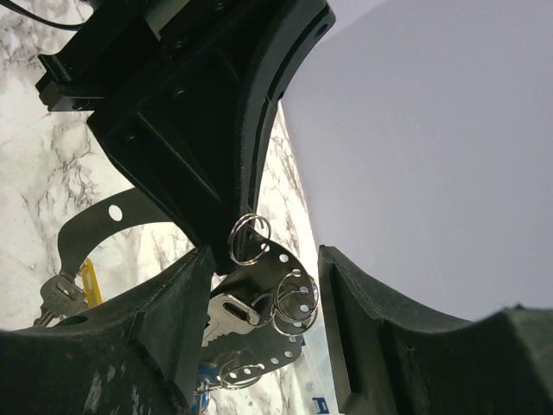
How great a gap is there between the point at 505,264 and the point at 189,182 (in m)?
0.606

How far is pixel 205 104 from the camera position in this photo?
13.2cm

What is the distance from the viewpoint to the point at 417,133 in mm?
676

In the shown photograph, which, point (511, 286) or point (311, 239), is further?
point (311, 239)

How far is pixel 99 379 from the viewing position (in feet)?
0.185

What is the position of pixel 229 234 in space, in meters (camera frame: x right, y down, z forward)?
(-0.022, 0.011, 0.150)

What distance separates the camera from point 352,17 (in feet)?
2.520

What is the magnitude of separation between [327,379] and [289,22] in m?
0.606

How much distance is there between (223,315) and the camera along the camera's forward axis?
0.531ft

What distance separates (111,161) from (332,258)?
95 mm

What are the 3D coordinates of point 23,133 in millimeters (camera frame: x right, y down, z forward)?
(-268, -80, 351)

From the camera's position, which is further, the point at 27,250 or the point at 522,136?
the point at 522,136

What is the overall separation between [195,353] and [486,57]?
0.723 m

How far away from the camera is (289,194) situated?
75.8cm

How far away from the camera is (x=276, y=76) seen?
0.136m

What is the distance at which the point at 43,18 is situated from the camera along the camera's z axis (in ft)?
1.315
